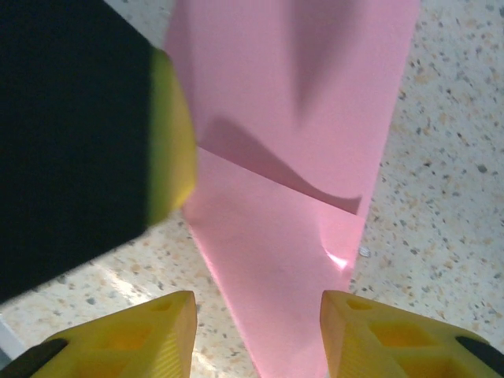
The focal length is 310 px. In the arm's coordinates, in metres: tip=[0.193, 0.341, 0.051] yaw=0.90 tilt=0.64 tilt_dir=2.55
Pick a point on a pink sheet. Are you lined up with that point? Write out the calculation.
Pink sheet: pixel (289, 80)
Where the gripper would land if lowered vertically: (263, 289)
Gap right in the picture ≈ 0.014 m
Gap up in the picture ≈ 0.094 m
Picture right, in the arm's axes = (cos(yaw), sin(yaw)) = (cos(0.90), sin(0.90)) = (0.622, 0.783)
Picture up, in the arm's axes = (-sin(yaw), cos(yaw)) = (-0.783, 0.622)
Move = gap right × picture right + gap up × picture up = 0.014 × (0.622, 0.783) + 0.094 × (-0.783, 0.622) = (-0.065, 0.069) m
New position = tip + move = (0.193, 0.341) + (-0.065, 0.069) = (0.128, 0.410) m
Length of the move = √((-0.065)² + 0.069²) = 0.095 m
Lined up (within 0.02 m)? 0.095 ≥ 0.02, so no
